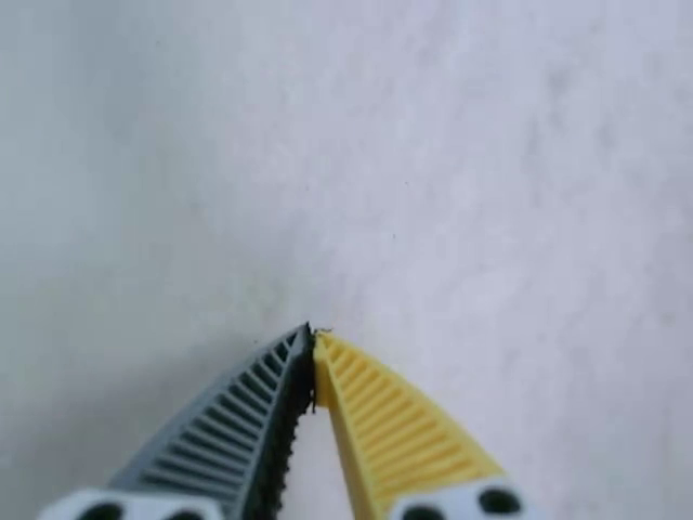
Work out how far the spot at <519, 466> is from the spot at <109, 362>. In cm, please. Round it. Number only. 12
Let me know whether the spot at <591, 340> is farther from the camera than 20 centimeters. no
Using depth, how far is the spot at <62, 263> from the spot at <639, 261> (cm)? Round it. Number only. 17
